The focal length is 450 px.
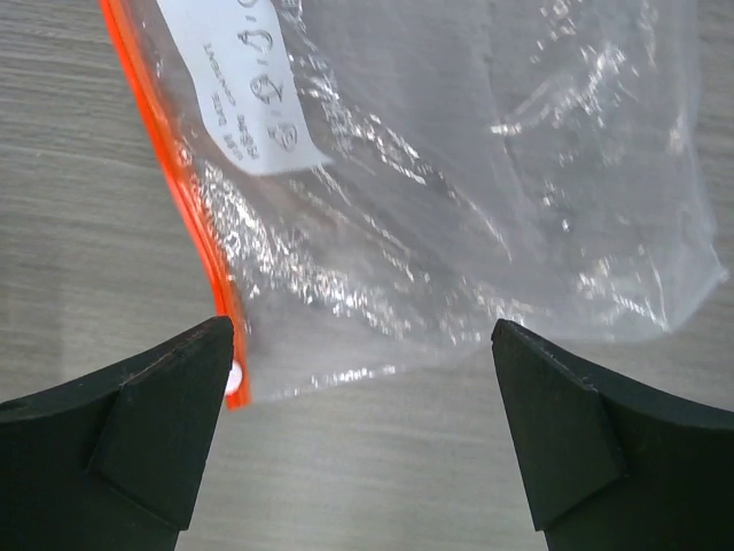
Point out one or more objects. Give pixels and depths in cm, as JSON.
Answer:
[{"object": "empty zip-top bag", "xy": [459, 172], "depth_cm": 22.3}]

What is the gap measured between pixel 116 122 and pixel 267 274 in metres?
0.105

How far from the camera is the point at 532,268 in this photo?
0.763 ft

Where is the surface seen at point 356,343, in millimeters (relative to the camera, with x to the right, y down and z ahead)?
(-7, 37, 242)

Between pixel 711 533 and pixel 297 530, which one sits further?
pixel 297 530

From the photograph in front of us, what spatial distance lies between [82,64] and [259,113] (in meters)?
0.107

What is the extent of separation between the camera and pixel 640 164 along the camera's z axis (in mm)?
221

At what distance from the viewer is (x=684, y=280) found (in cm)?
23.3

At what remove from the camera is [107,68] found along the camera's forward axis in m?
0.214

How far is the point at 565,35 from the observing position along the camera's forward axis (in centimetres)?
20.9

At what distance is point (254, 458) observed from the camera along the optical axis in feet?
0.844

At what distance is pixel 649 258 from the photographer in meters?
0.231

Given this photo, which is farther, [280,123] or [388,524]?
[388,524]

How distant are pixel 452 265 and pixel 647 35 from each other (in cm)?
14.1

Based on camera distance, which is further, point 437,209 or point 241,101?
point 437,209

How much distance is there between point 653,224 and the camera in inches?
8.94

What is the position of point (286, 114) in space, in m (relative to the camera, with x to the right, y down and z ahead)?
(-0.033, -0.064, 0.179)

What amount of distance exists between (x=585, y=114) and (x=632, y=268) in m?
0.082
